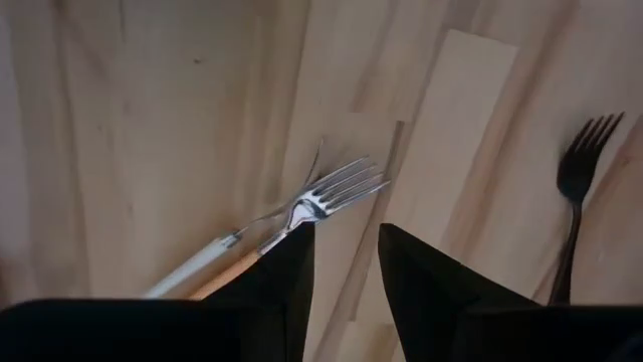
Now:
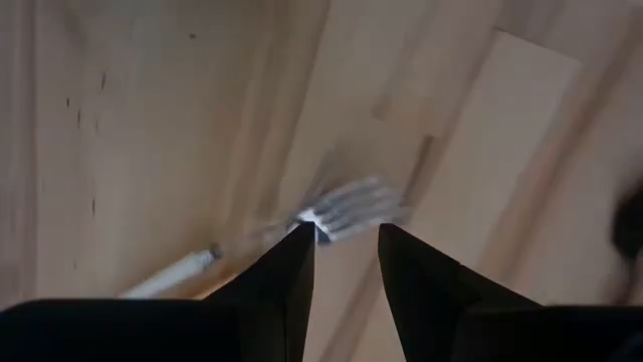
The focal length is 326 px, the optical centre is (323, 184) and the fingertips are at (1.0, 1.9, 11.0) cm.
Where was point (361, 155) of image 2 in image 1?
[346, 143]
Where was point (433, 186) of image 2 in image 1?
[407, 161]
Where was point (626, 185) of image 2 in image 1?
[567, 139]
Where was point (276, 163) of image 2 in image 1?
[277, 157]
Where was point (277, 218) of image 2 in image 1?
[283, 201]
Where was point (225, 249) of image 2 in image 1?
[243, 231]
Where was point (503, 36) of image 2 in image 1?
[452, 33]
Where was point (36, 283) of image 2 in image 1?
[90, 278]
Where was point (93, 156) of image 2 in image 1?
[125, 168]
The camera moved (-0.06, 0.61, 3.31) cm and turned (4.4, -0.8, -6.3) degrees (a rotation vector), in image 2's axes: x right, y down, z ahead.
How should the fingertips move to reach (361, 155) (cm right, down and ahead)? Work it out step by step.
Match in image 1: (346, 143)
Lens distortion: small
Corrected for the turn = (346, 143) rotated by (-4.4, 0.8, 6.3) degrees = (353, 171)
Parallax in y = 171 - 155 = 16 px
Pixels from centre = 171 - 184 = -13 px
Depth = (focal length * move down - pixels from centre * move ahead) / parallax = (326 * 0.61 - (-13) * 3.31) / 16 = (198.86 - (-43.03)) / 16 = 241.89 / 16 = 15.1 cm
Right of the camera = (x - centre x) * depth / focal length = (361 - 323) * 15.1 / 326 = 1.8 cm
Down from the camera = (y - centre y) * depth / focal length = (155 - 184) * 15.1 / 326 = -1.3 cm
From the fingertips = (right, down, depth) - fingertips = (1.8, -1.3, 15.1) - (1.0, 1.9, 11.0) = (0.8, -3.2, 4.1) cm
Between the fingers? no
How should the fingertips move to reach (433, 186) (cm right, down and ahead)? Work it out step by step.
Match in image 1: (407, 161)
Lens distortion: small
Corrected for the turn = (407, 161) rotated by (-4.4, 0.8, 6.3) degrees = (412, 196)
Parallax in x = 412 - 433 = -21 px
Pixels from centre = 412 - 323 = 89 px
Depth = (focal length * move right - pixels from centre * move ahead) / parallax = (326 * (-0.06) - 89 * 3.31) / (-21) = (-19.56 - 294.59) / (-21) = -314.15 / (-21) = 15.0 cm
Right of the camera = (x - centre x) * depth / focal length = (433 - 323) * 15.0 / 326 = 5.1 cm
Down from the camera = (y - centre y) * depth / focal length = (186 - 184) * 15.0 / 326 = 0.1 cm
From the fingertips = (right, down, depth) - fingertips = (5.1, 0.1, 15.0) - (1.0, 1.9, 11.0) = (4.1, -1.8, 4.0) cm
Between the fingers? no
